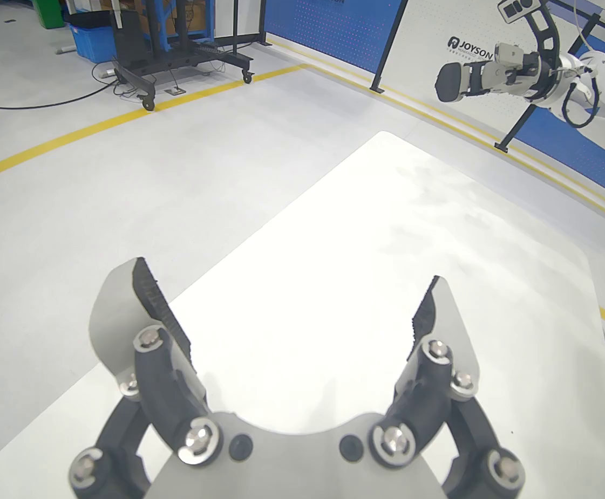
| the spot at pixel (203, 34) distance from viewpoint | 250 cm |
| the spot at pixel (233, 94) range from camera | 214 cm |
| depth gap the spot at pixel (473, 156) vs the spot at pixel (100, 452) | 229 cm |
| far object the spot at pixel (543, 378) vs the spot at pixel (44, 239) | The spot at pixel (44, 239) |
